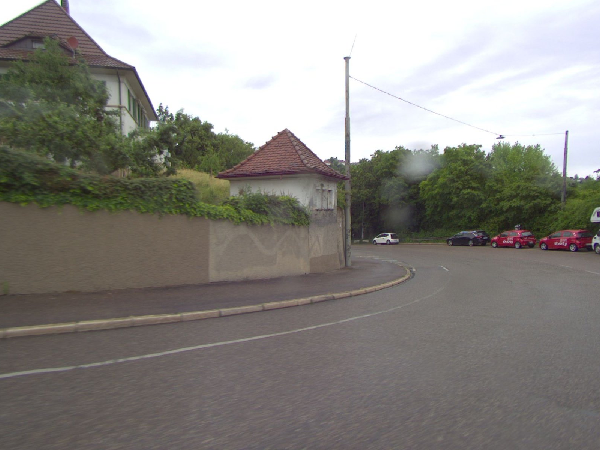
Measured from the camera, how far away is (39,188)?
7.21m

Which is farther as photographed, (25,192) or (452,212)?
(452,212)

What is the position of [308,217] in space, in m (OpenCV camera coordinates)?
(0.30, -0.27, 14.14)

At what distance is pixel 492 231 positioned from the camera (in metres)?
39.4

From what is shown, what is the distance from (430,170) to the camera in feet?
156

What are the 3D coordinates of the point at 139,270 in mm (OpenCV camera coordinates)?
(-3759, 1032, 8485)

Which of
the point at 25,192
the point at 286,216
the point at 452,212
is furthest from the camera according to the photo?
the point at 452,212

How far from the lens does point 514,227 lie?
33007 millimetres

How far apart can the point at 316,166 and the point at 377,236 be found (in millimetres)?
36330

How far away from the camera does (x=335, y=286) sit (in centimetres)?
1074

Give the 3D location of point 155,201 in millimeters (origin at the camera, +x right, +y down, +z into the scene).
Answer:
(-3508, -559, 8834)

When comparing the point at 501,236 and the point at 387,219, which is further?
the point at 387,219

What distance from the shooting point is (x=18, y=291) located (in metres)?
6.89

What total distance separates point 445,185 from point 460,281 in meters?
34.7

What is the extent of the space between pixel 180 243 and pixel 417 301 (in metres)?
6.07

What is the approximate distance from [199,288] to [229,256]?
175 cm

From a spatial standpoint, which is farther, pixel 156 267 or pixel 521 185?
pixel 521 185

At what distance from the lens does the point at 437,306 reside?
8417 mm

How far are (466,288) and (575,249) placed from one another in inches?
801

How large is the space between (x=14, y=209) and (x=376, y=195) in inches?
1960

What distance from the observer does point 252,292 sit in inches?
351

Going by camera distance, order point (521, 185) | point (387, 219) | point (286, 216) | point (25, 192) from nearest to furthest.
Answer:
point (25, 192) → point (286, 216) → point (521, 185) → point (387, 219)

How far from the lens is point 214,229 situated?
10192 mm
